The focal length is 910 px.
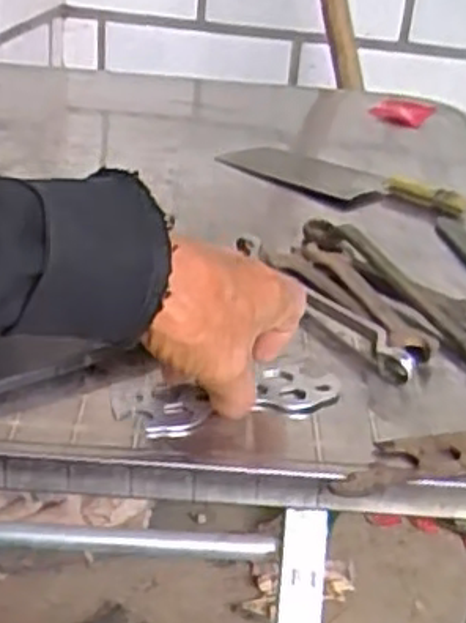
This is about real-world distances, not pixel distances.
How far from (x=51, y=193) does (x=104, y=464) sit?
13.0 cm

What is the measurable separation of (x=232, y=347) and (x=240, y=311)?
1.7cm

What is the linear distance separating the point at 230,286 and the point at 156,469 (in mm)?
95

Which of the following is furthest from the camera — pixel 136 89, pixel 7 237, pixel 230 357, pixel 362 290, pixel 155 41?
pixel 155 41

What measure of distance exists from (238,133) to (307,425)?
787 mm

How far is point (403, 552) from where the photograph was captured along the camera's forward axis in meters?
1.253

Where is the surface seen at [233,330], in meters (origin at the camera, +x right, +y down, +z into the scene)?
(0.000, 0.009, 0.421)

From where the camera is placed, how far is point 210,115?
1.175 m

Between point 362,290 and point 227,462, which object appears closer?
point 227,462

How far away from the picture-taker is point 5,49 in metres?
1.275

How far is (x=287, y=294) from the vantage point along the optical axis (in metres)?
0.455

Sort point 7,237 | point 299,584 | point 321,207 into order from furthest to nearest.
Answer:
point 321,207 → point 299,584 → point 7,237

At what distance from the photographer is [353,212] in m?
0.785

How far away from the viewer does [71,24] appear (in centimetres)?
147.4

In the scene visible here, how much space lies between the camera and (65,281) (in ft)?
1.237

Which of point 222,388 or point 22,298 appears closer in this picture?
point 22,298

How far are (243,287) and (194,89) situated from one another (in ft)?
2.466

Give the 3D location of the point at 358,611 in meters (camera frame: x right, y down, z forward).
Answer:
(0.158, 0.376, 1.121)

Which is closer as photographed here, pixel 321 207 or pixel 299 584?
pixel 299 584

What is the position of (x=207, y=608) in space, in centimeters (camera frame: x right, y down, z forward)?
(-3.2, 36.5, 110.1)

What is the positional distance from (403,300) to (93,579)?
69.2cm

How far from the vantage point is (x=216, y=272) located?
0.417 metres

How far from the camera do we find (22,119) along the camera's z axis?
1154 mm
